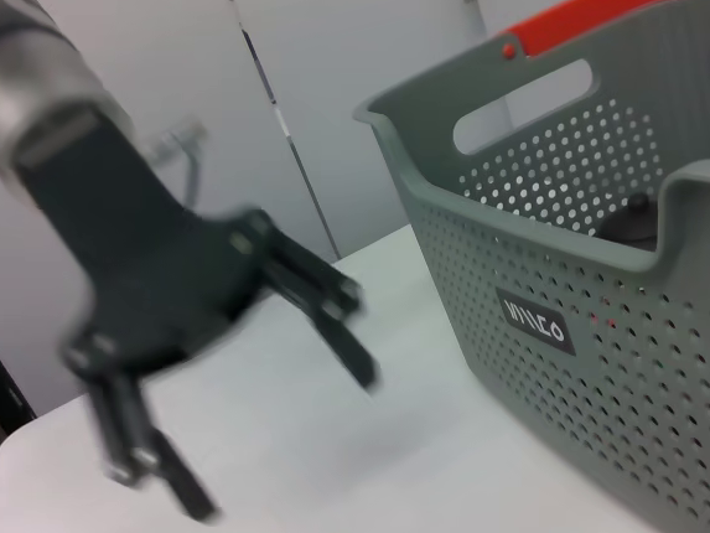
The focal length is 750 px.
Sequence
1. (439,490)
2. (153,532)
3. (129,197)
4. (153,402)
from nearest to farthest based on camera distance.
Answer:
(129,197)
(439,490)
(153,532)
(153,402)

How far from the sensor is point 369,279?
0.687 metres

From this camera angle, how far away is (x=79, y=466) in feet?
1.912

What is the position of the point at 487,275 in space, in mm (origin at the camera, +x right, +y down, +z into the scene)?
(64, 4, 361)

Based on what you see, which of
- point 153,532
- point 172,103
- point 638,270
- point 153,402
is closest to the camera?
point 638,270

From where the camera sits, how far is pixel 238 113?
79.3cm

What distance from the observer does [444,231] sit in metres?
0.392

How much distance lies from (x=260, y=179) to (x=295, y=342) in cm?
25.2

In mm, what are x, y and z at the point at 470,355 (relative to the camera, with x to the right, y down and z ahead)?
(71, 55, 462)

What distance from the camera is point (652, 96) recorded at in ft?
1.713

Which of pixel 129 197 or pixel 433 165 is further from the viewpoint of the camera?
pixel 433 165

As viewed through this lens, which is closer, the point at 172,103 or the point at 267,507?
the point at 267,507

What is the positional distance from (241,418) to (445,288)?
0.206 m

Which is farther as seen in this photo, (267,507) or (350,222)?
(350,222)

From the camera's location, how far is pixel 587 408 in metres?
0.330

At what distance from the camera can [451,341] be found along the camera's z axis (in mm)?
538

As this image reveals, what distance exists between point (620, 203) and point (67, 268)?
1.839ft

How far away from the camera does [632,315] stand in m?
0.265

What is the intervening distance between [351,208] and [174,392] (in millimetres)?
316

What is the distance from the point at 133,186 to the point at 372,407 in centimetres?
23.7

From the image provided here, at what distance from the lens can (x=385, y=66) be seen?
2.673 feet

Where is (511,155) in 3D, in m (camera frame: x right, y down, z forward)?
(0.104, -0.074, 0.504)

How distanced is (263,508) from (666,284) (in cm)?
29.8
